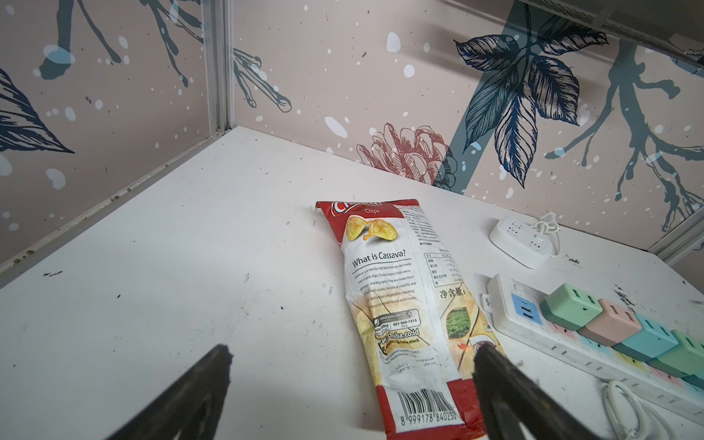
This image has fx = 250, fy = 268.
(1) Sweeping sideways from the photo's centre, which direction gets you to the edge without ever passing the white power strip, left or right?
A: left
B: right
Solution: A
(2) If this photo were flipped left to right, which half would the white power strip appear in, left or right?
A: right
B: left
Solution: B
